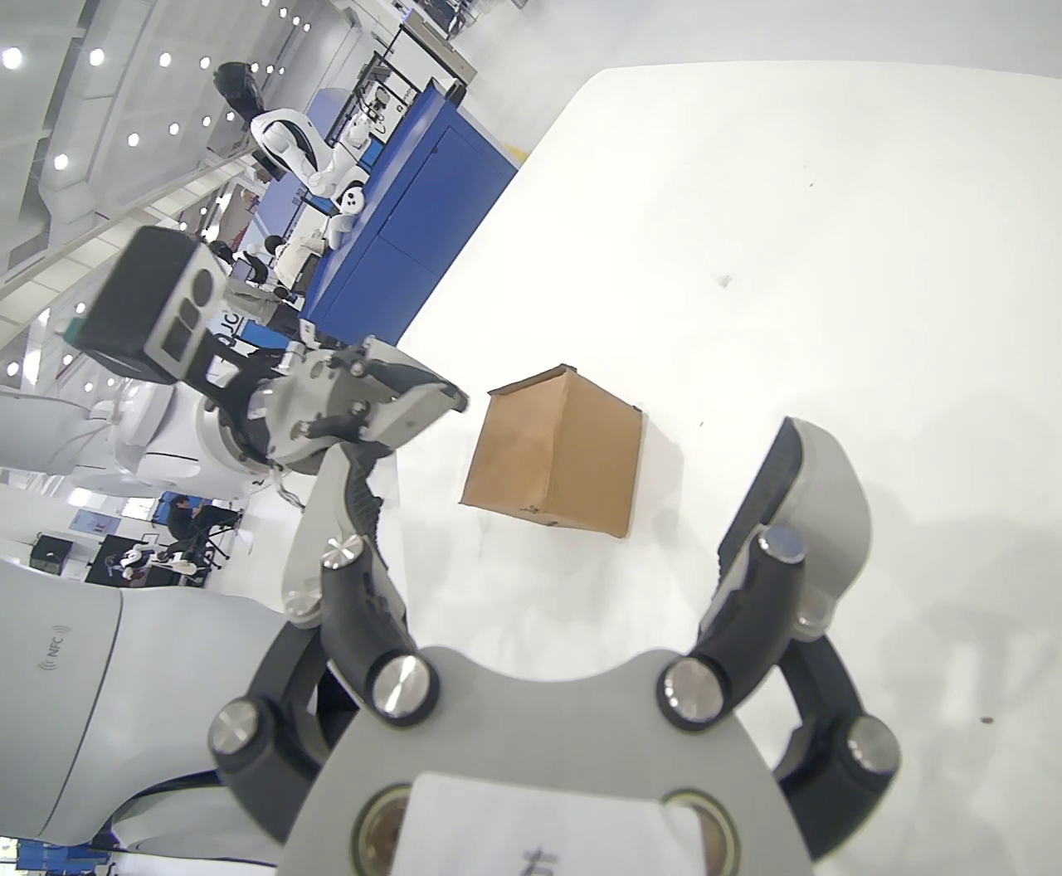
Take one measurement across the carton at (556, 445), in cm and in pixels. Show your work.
Physical span ≈ 10.6 cm
Edge pixels: (482, 427), (638, 466)
Span in pixels = √((638 - 482)² + (466 - 427)²) = 161 px
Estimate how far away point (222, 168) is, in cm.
460.1
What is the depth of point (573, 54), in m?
2.80
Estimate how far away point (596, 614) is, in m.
0.24
